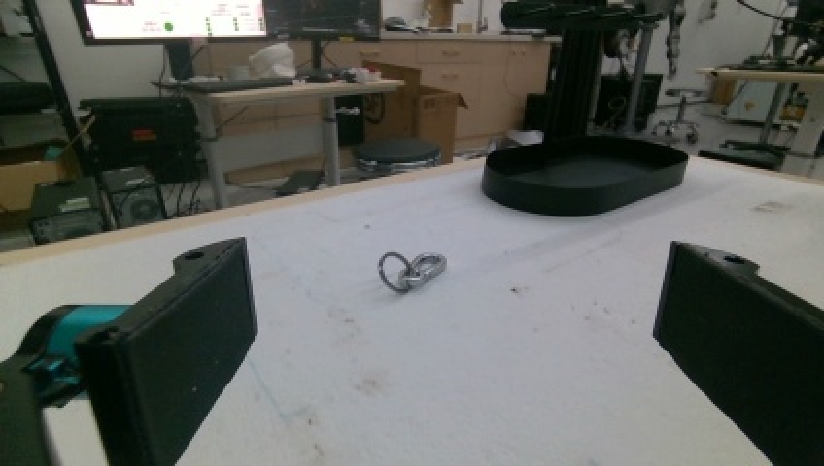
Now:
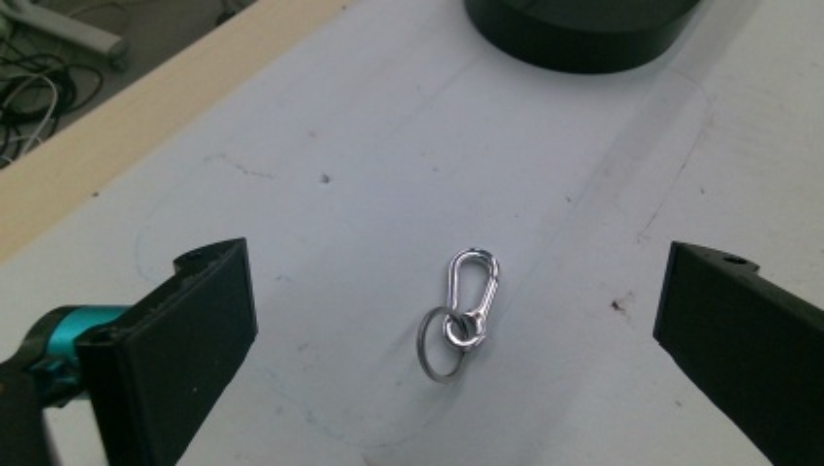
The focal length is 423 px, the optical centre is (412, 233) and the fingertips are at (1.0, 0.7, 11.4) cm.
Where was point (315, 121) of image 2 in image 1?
[374, 209]
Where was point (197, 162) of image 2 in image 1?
[303, 212]
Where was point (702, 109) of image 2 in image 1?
[615, 235]
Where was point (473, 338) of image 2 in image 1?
[417, 278]
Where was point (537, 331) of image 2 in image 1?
[458, 289]
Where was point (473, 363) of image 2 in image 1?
[414, 293]
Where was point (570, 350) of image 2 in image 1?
[475, 300]
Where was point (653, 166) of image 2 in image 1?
[569, 248]
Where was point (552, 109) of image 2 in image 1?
[514, 223]
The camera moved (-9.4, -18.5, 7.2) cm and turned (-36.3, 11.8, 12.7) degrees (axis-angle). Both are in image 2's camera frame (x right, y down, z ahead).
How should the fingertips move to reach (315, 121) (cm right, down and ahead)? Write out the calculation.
In image 1: (374, 209)
Lens distortion: small
Without the rotation = (374, 209) rotated by (36.3, -11.8, -12.7) degrees = (212, -99)
Parallax in y = -99 − 121 = -220 px
Pixels from centre = -99 − 233 = -332 px
Depth = (focal length × move down − pixels from centre × move ahead) / parallax = (423 × (-18.5) − (-332) × 7.2) / (-220) = (-7825.5 − (-2390.4)) / (-220) = -5435.1 / (-220) = 24.7 cm
Right of the camera = (x − centre x) × depth / focal length = (315 − 412) × 24.7 / 423 = -5.7 cm
Down from the camera = (y − centre y) × depth / focal length = (121 − 233) × 24.7 / 423 = -6.5 cm
Offset = (right, down, depth) − fingertips = (-5.7, -6.5, 24.7) − (1.0, 0.7, 11.4) = (-6.7, -7.2, 13.3) cm
Between the fingers? no
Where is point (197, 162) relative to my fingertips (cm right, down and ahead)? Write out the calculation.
In image 1: (303, 212)
Lens distortion: small
Without the rotation = (303, 212) rotated by (36.3, -11.8, -12.7) degrees = (115, -77)
Parallax in y = -77 − 162 = -239 px
Pixels from centre = -77 − 233 = -310 px
Depth = (focal length × move down − pixels from centre × move ahead) / parallax = (423 × (-18.5) − (-310) × 7.2) / (-239) = (-7825.5 − (-2232)) / (-239) = -5593.5 / (-239) = 23.4 cm
Right of the camera = (x − centre x) × depth / focal length = (197 − 412) × 23.4 / 423 = -11.9 cm
Down from the camera = (y − centre y) × depth / focal length = (162 − 233) × 23.4 / 423 = -3.9 cm
Offset = (right, down, depth) − fingertips = (-11.9, -3.9, 23.4) − (1.0, 0.7, 11.4) = (-12.9, -4.6, 12.0) cm
Between the fingers? no
